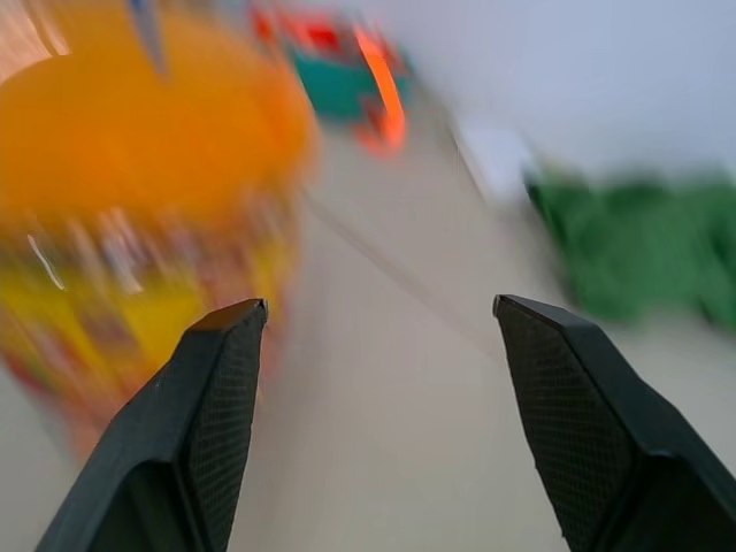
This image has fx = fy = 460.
the surface at (x=561, y=406) camera range - 7.3 centimeters
depth at the surface at (x=158, y=424) - 6.0 centimeters
estimated depth of the surface at (x=545, y=429) - 7.9 centimeters
distant one of the surface at (x=175, y=421), the surface at (x=537, y=327) - the surface at (x=537, y=327)
the surface at (x=545, y=429) distance from the surface at (x=535, y=380) - 0.9 centimeters
sensor-to-surface at (x=225, y=452) distance - 7.1 centimeters
Euclidean the surface at (x=225, y=452)–the surface at (x=537, y=327) - 5.8 centimeters
